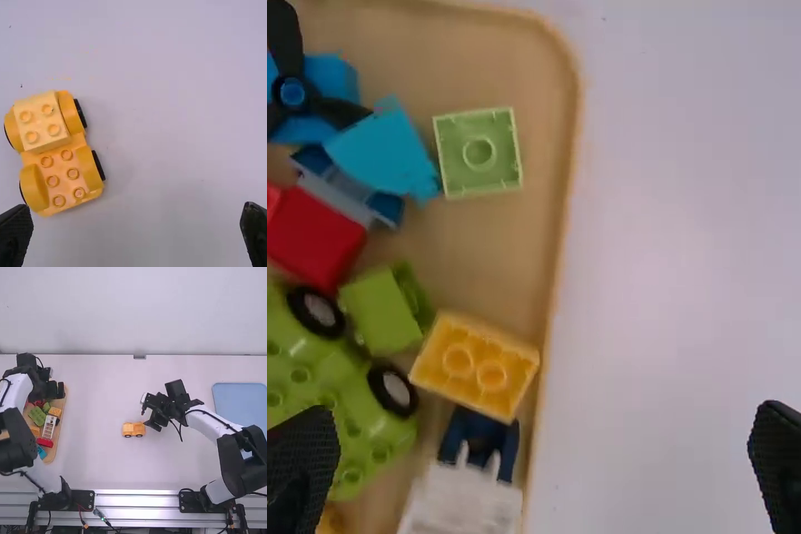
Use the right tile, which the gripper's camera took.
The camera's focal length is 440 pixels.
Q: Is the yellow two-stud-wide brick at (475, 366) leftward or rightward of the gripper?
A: left
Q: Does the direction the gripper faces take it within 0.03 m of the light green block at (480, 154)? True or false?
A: false
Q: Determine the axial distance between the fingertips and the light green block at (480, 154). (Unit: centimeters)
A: 10.8 cm
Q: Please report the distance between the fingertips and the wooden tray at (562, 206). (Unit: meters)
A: 0.124 m
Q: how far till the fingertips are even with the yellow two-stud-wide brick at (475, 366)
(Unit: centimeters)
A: 8.2 cm
